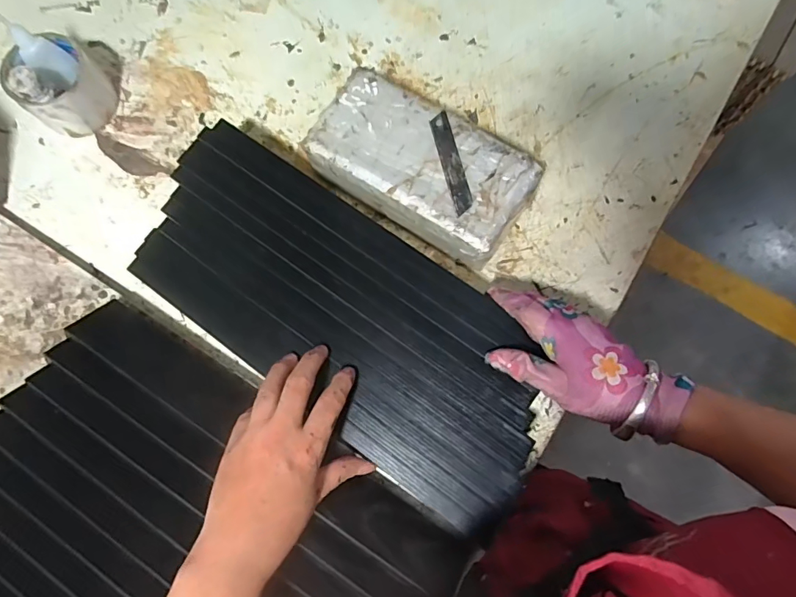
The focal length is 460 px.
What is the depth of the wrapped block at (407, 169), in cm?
44.4
